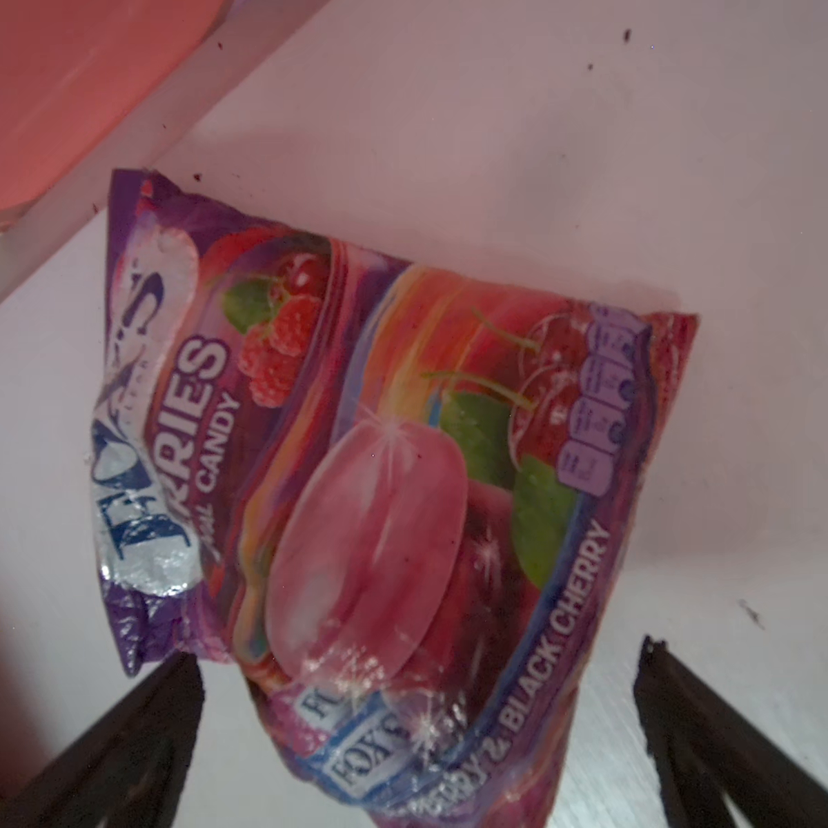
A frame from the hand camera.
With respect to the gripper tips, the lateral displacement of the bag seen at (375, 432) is 6 mm left.
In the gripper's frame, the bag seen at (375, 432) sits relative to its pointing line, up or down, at 44 mm up.
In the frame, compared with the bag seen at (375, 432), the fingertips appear lower.
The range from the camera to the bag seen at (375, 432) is 88 mm.
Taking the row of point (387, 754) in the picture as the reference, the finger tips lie above it.
